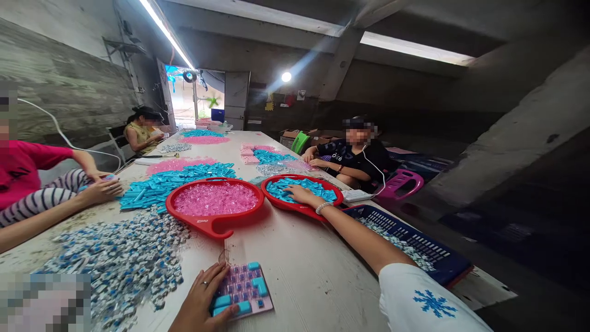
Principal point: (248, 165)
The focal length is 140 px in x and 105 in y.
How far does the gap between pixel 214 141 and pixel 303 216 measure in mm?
1317

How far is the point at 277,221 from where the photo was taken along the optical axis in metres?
0.541

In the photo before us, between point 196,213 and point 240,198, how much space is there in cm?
17.8

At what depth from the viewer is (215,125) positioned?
2256 mm

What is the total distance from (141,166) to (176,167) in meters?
0.267

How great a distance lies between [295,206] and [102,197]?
2.373 ft

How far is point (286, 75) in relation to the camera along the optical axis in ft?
10.512

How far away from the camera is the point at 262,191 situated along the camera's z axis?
0.576m

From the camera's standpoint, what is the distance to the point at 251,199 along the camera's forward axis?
21.79 inches

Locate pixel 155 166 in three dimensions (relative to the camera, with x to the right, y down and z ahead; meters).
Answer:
(-0.569, 0.012, 0.877)

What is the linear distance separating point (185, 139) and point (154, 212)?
1252 mm

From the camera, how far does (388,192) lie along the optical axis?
1593mm

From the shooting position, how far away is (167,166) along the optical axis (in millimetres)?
862

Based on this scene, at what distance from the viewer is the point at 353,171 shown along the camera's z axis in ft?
2.930

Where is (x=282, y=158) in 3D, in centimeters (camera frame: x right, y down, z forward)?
(27.0, -7.1, 115.3)

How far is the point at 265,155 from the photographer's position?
1167 millimetres

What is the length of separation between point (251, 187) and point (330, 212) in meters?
0.306

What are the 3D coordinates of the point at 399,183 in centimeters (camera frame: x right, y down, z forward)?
(180.8, 28.4, 171.1)
